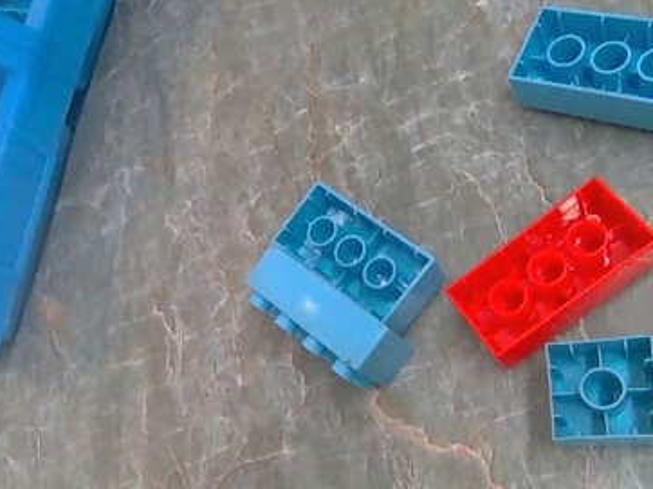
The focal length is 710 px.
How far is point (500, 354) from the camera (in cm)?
23.9
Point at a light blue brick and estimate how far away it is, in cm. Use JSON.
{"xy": [628, 71], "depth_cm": 24.7}
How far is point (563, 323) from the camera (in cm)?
24.4
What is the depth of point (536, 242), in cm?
24.7
